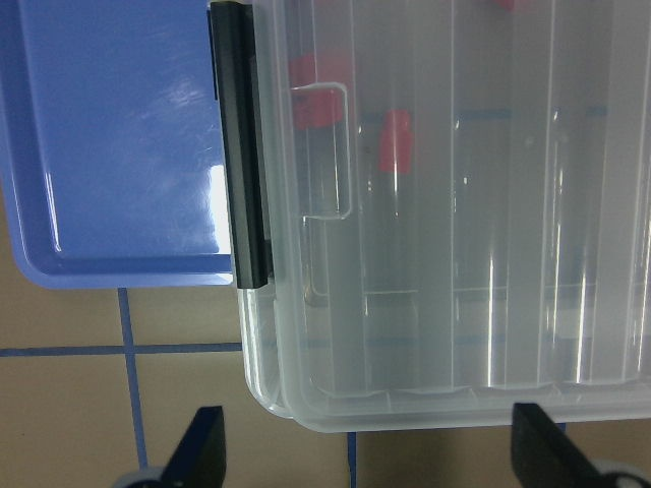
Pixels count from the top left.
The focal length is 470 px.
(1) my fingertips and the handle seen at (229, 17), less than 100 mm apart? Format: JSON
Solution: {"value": false}
